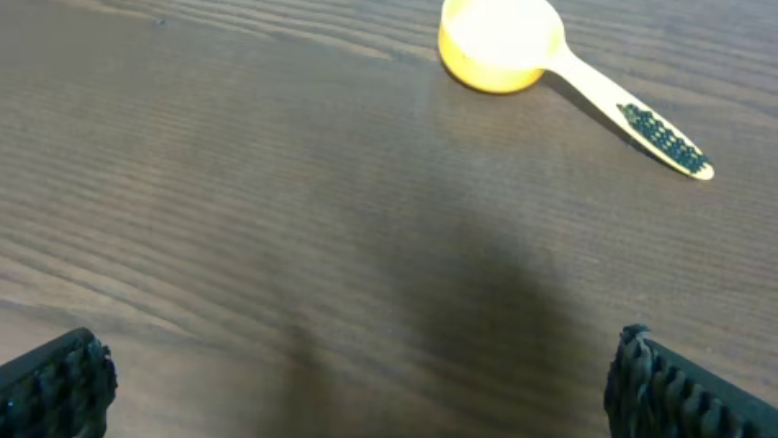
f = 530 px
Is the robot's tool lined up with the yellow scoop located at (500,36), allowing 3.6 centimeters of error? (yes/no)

No

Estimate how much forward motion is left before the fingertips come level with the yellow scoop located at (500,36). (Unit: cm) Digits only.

20.9

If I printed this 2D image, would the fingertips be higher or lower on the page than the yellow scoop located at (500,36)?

Lower

